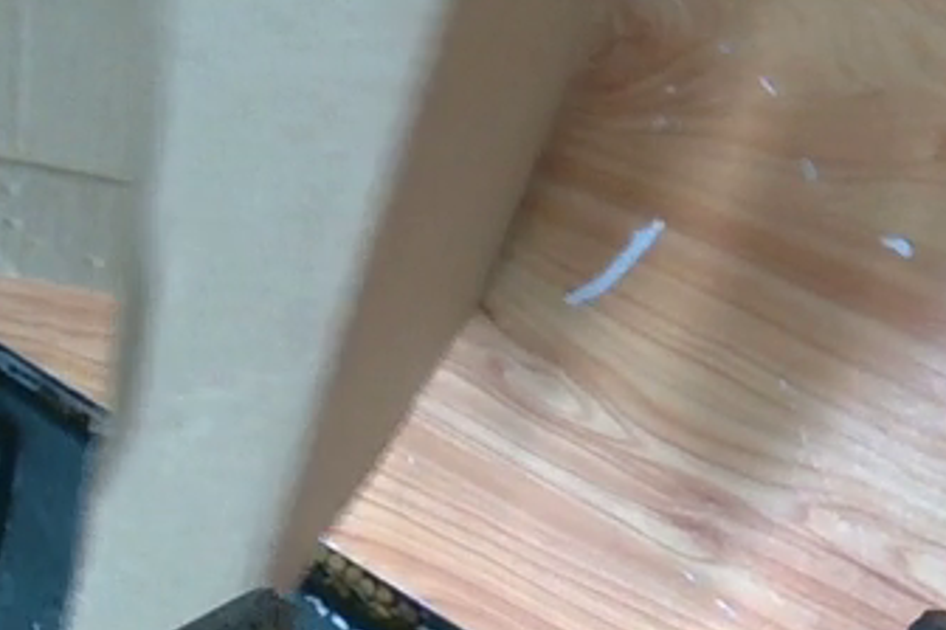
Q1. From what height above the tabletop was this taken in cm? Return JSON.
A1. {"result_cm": 25.0}

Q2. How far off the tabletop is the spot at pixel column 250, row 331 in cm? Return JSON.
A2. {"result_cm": 14.7}

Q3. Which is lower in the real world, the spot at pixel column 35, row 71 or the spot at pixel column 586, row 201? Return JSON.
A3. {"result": "spot at pixel column 586, row 201"}

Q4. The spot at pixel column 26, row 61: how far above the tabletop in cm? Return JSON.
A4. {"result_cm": 9.1}

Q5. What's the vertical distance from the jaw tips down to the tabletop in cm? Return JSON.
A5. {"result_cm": 13.0}

